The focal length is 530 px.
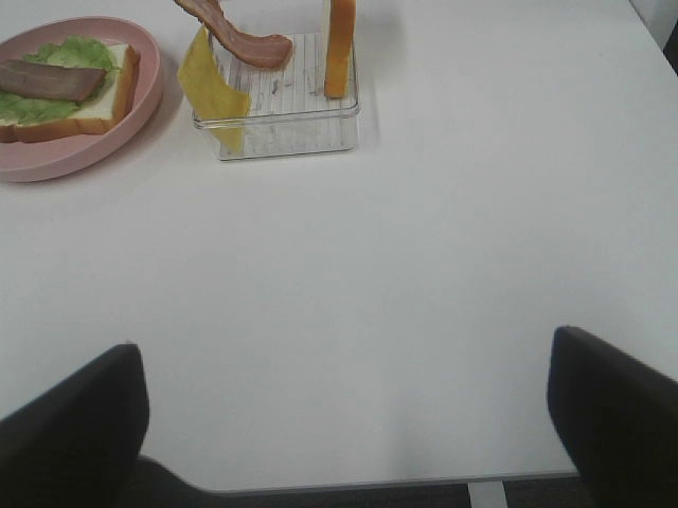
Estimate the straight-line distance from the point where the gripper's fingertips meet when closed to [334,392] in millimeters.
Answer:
217

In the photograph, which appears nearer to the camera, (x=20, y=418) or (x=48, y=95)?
(x=20, y=418)

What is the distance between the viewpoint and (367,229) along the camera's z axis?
39.6cm

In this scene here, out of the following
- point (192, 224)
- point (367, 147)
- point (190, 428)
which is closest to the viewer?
point (190, 428)

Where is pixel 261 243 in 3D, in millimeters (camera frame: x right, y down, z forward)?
(-58, 7, 396)

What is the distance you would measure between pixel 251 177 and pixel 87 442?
353 millimetres

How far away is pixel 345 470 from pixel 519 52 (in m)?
0.40

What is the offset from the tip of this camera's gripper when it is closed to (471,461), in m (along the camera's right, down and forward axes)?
(0.075, 0.096, 0.179)

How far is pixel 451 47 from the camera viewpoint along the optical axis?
0.51 metres

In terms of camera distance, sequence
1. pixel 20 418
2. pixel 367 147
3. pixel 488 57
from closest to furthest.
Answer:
pixel 20 418
pixel 367 147
pixel 488 57

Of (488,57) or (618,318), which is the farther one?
(488,57)

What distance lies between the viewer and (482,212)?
1.302ft

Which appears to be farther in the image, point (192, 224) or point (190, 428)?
point (192, 224)

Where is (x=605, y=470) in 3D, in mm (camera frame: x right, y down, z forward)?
(50, 44, 100)

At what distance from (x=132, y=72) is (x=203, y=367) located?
310mm

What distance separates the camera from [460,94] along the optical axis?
0.47m

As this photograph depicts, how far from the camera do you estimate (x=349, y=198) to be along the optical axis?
415mm

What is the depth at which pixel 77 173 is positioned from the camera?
45.5cm

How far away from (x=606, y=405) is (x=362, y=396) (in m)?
0.24

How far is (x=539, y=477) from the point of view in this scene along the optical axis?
292 mm

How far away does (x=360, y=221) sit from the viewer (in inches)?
15.78

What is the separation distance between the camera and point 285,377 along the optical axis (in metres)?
0.34

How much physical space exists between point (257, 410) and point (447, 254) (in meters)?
0.17

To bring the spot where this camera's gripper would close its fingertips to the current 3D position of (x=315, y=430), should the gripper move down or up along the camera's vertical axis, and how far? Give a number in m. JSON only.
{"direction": "down", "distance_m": 0.085}

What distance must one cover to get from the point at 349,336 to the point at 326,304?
28mm

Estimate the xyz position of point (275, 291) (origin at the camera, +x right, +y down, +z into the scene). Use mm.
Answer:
(-44, 40, 371)

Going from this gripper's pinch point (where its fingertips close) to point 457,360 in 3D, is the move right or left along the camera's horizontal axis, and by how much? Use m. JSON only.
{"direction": "right", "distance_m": 0.074}
